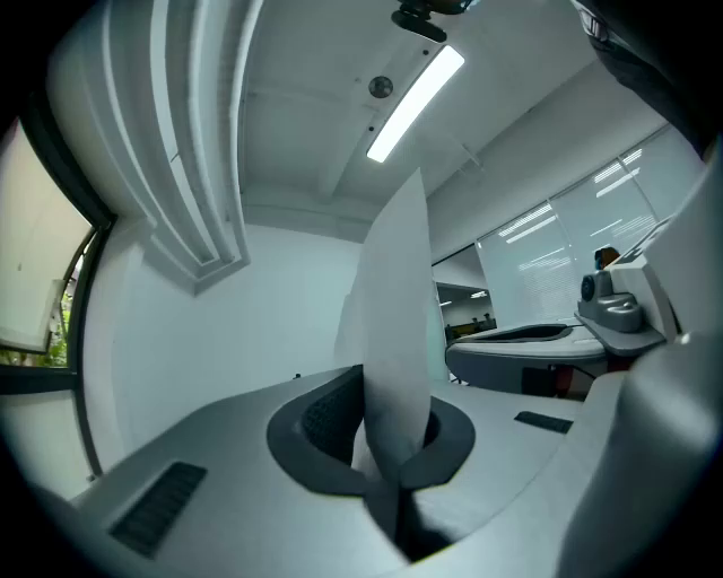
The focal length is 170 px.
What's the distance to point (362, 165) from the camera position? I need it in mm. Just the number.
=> 2360
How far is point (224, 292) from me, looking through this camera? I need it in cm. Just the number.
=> 153.1
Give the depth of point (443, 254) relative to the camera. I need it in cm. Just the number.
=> 288.1
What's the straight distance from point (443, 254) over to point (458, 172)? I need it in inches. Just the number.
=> 60.9
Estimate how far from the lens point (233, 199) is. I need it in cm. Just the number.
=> 93.5
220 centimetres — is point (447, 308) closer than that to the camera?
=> No.
